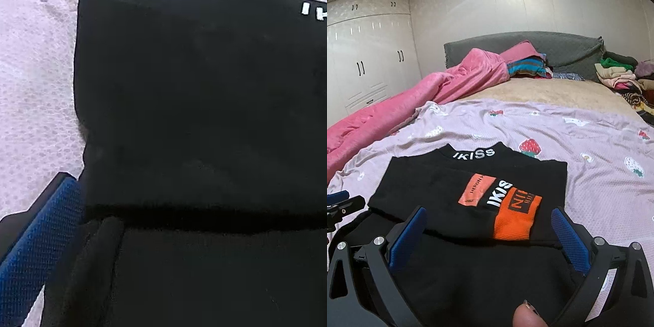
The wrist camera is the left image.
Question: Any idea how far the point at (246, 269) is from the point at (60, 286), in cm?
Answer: Approx. 8.5 cm.

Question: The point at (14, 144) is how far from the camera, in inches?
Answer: Approx. 8.3 in.

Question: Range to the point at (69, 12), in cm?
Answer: Approx. 26.4 cm.

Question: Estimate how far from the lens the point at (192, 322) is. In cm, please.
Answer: Approx. 15.4 cm.

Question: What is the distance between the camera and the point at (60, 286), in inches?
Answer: Approx. 6.2 in.

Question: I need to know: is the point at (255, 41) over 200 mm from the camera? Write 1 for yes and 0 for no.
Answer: 1

